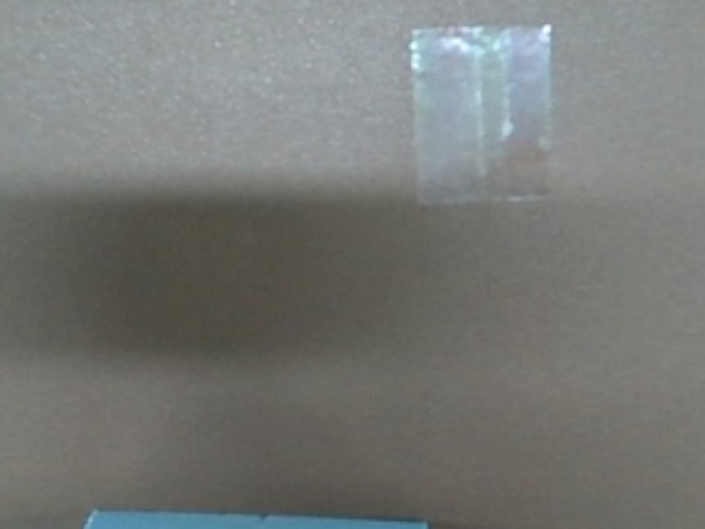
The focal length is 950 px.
From the camera, how far is the spot at (x=500, y=268)?
about 6.8 inches
Depth reading at the spot at (x=108, y=503)?
about 6.8 inches
Estimate the true distance between the spot at (x=104, y=214) and the spot at (x=187, y=219).
about 0.6 inches
Checking: how far is the spot at (x=187, y=219) from my camera right now?
about 6.6 inches
